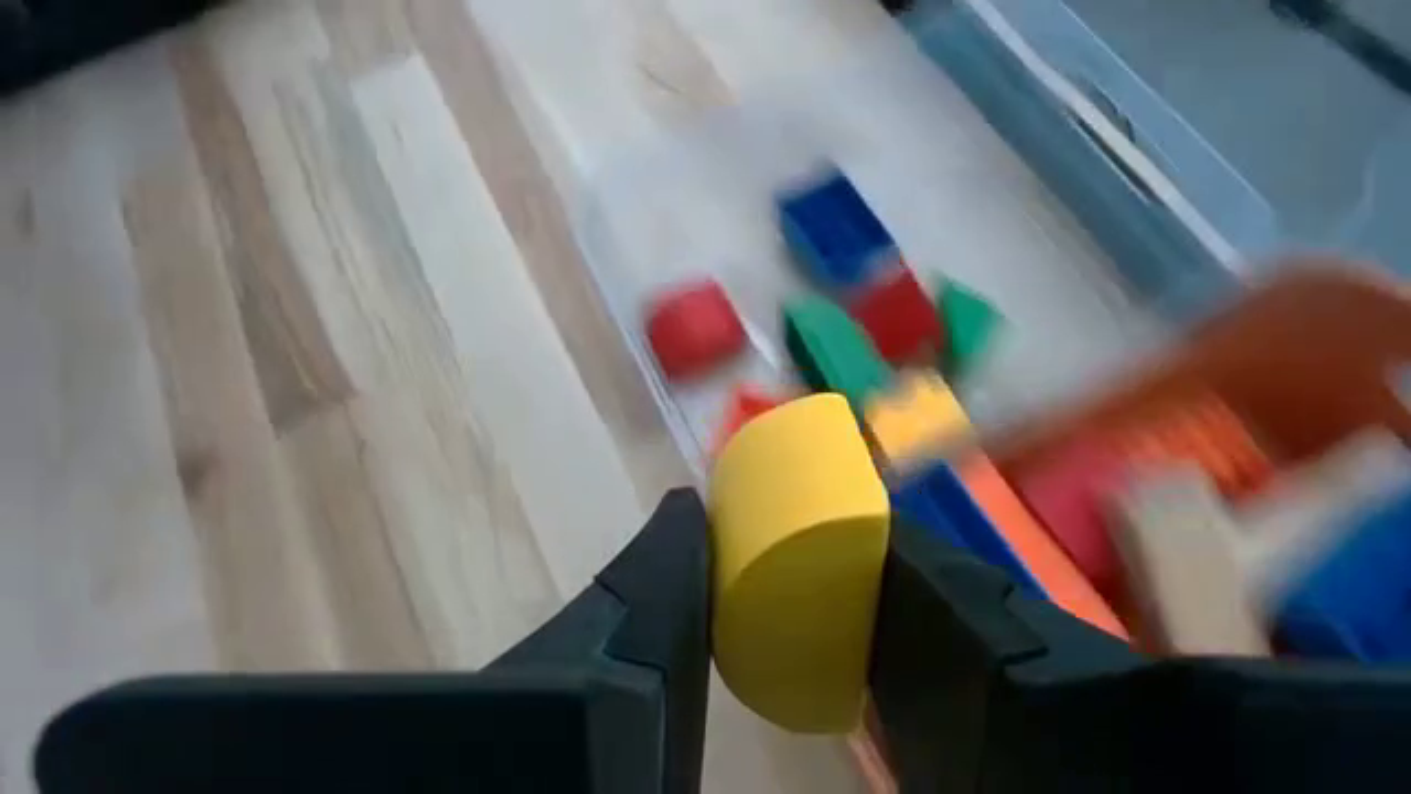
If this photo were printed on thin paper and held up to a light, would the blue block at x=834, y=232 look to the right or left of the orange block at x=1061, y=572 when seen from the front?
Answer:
left
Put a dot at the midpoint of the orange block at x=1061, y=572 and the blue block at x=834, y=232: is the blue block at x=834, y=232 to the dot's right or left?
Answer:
left
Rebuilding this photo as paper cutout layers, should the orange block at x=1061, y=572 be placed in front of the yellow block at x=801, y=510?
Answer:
no
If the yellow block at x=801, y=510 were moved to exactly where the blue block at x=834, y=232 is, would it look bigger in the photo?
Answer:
no
